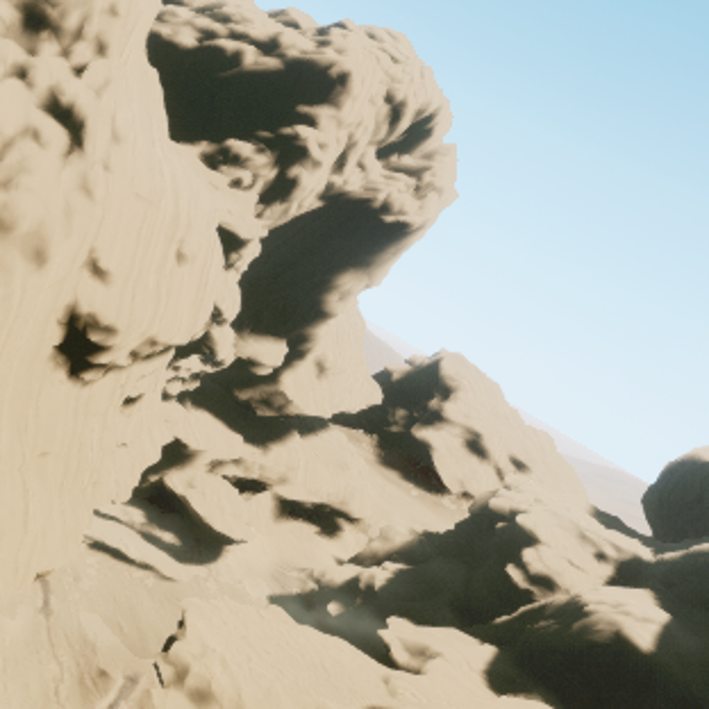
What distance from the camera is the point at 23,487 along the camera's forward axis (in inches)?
1178

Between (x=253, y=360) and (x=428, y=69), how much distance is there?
30.5 m

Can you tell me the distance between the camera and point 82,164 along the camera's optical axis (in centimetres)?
3568

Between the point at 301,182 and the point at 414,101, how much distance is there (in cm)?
1349

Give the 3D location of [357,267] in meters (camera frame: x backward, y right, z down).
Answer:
(-71.49, -0.01, -8.54)

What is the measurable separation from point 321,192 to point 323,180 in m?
1.35

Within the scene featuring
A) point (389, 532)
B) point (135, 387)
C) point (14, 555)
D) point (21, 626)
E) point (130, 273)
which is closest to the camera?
point (14, 555)

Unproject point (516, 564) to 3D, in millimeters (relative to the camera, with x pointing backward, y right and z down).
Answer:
(-57284, 12329, 16337)

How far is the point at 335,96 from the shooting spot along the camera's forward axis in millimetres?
55195

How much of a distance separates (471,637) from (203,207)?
3475cm

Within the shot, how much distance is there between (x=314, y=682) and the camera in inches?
1339

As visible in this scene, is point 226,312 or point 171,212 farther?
point 226,312

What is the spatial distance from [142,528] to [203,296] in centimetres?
3009

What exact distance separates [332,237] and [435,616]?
33349mm

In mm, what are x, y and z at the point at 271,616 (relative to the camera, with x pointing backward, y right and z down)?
(-39597, -4740, 14491)

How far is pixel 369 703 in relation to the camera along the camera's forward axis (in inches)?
1398

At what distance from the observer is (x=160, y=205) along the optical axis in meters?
38.7

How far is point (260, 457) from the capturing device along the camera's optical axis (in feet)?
250

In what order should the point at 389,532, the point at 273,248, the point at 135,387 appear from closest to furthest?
the point at 135,387, the point at 273,248, the point at 389,532

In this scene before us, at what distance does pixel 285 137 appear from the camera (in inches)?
2108

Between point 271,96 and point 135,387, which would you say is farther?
point 271,96

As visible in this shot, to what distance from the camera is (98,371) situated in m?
37.6

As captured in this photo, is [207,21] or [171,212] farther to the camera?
[207,21]
